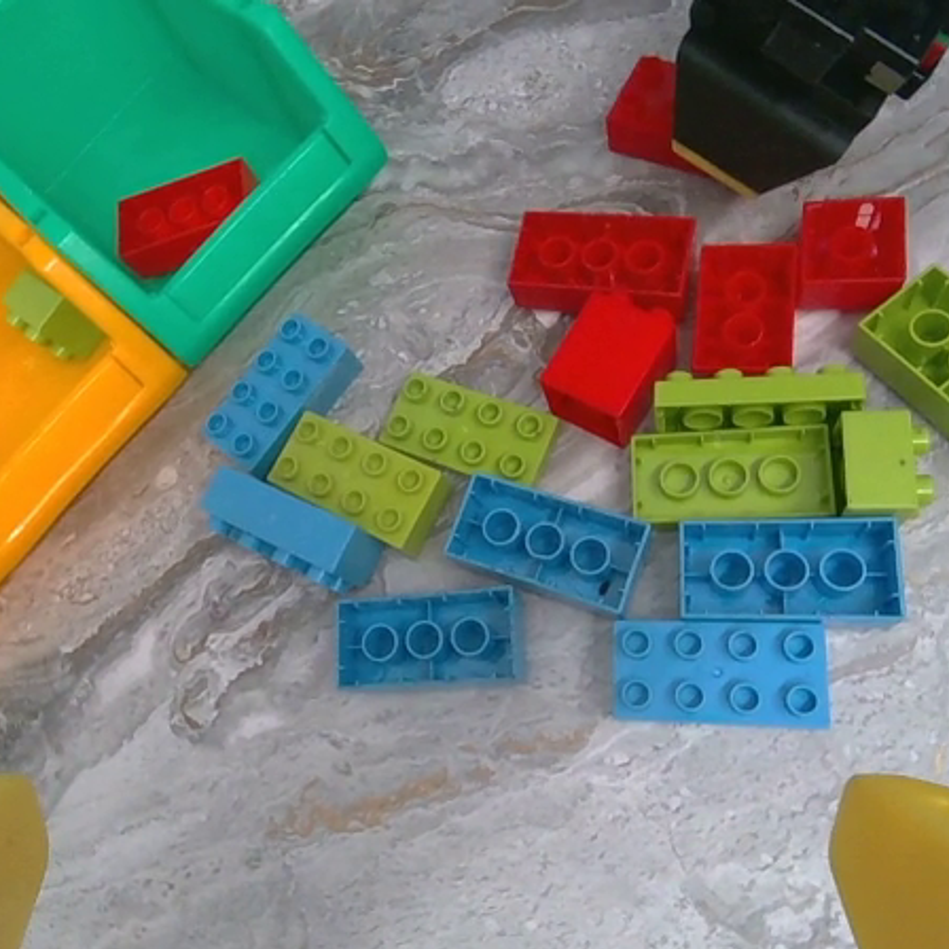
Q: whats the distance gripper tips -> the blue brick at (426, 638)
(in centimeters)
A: 19.7 cm, roughly.
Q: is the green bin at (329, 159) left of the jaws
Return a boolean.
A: True
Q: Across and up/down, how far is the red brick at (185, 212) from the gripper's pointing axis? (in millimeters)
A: To line the gripper up with the red brick at (185, 212) in its own frame, it should move 110 mm to the left and 32 mm up.
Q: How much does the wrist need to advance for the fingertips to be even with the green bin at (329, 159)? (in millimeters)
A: That'd be 290 mm.
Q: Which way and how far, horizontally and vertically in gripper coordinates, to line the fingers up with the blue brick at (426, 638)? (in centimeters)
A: It's 0.2 cm to the left and 9.4 cm down.
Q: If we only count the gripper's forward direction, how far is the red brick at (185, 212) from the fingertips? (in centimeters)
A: 31.6 cm along the approach axis.
